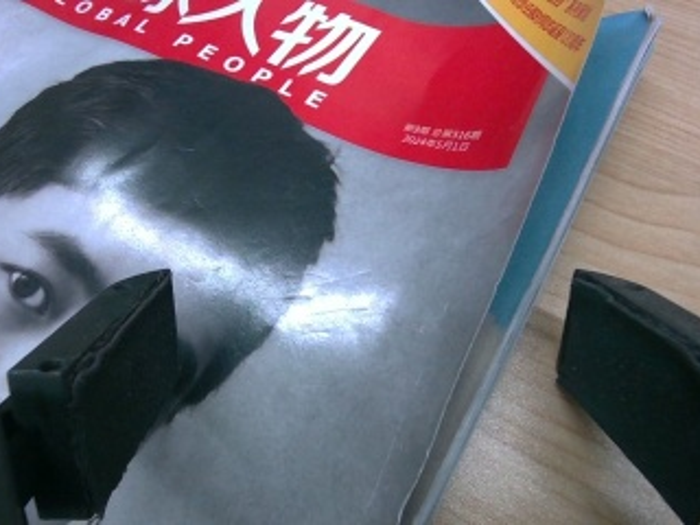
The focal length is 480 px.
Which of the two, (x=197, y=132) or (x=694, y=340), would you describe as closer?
(x=694, y=340)

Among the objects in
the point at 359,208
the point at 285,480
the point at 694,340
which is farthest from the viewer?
the point at 359,208

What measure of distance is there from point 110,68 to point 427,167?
0.101 metres

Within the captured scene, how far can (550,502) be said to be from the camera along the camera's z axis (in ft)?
0.306

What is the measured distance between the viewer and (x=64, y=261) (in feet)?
0.365

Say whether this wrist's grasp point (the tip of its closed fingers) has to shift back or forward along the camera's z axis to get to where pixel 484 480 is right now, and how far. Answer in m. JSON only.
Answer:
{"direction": "back", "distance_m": 0.017}

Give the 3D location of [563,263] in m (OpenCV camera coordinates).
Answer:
(0.050, 0.000, 0.114)

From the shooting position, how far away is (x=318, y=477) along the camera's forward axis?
9.2 cm

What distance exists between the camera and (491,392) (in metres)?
0.101

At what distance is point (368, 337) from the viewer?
10.3cm

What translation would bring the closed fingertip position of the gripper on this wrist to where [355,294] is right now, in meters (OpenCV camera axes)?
(-0.002, 0.001, -0.005)

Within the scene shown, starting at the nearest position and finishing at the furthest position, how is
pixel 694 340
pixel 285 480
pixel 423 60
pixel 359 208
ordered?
pixel 694 340, pixel 285 480, pixel 359 208, pixel 423 60

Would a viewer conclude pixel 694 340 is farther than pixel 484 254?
No

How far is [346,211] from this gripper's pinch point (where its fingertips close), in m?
0.020

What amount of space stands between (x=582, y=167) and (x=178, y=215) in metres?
0.099

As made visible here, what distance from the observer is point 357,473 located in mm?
92

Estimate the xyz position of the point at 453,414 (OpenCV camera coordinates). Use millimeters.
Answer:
(21, 31, 97)

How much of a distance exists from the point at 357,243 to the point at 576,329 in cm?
5.0

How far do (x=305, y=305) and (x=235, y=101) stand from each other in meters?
0.067

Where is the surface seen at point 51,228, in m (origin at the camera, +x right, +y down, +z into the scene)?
(-0.075, -0.009, 0.116)

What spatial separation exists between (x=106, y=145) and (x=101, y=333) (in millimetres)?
82

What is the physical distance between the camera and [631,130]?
130 mm

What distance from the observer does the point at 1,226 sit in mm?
117

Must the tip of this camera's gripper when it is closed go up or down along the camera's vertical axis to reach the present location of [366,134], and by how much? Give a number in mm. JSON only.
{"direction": "up", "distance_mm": 41}

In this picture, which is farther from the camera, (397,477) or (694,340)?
(397,477)

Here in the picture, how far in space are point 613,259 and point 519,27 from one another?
0.064 meters

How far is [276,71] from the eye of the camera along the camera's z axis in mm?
140
